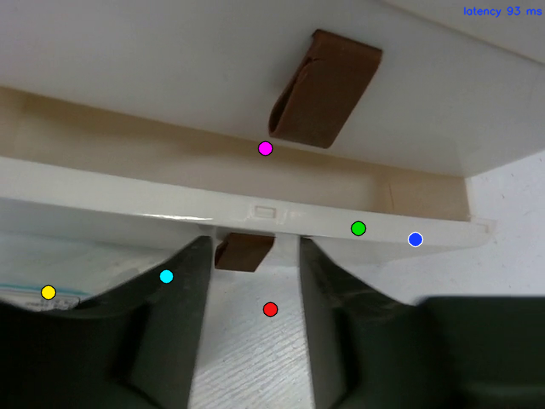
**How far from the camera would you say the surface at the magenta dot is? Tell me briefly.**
Roughly 22.8 cm from the viewpoint.

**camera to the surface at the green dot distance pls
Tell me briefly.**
Somewhere near 14.5 cm.

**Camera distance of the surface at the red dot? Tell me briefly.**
About 20.2 cm.

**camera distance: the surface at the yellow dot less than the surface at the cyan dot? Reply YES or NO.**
NO.

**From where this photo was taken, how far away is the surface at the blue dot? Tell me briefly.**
Around 15.3 cm.

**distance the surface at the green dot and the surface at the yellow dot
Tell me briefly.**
They're about 13.0 cm apart.

